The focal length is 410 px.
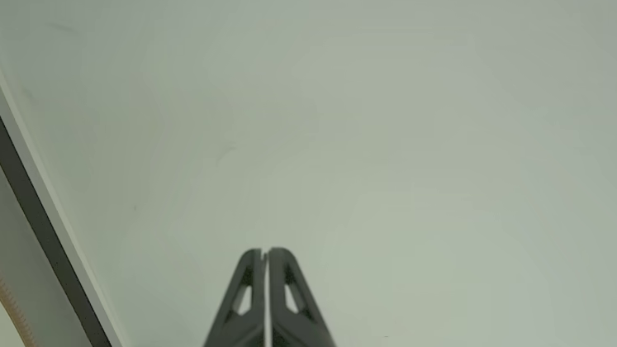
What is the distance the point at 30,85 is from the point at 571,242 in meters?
0.878

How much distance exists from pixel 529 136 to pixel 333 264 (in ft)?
1.144

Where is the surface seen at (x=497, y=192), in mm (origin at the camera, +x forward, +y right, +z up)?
(657, 287, -31)

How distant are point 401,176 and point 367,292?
225 mm

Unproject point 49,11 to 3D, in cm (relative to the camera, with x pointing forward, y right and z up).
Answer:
(53.4, -35.0, 22.3)

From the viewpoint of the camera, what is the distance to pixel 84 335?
73.3cm

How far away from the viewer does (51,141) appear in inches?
23.56

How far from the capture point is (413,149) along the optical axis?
24.67 inches

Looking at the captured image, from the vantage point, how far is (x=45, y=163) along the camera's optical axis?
0.611m

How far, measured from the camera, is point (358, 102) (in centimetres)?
59.7

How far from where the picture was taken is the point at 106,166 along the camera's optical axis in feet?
2.024

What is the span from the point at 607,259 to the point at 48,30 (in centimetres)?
93.4

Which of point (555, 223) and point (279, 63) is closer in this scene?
point (279, 63)

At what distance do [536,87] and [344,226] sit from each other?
327 mm

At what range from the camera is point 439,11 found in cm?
56.0

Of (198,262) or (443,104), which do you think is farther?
(198,262)

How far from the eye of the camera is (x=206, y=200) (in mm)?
644

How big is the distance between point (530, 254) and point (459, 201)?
16.5 centimetres

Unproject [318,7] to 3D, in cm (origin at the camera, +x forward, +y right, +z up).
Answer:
(55.1, 1.0, 21.0)

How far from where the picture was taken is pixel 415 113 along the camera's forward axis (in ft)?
1.993

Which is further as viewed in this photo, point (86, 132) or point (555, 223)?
point (555, 223)
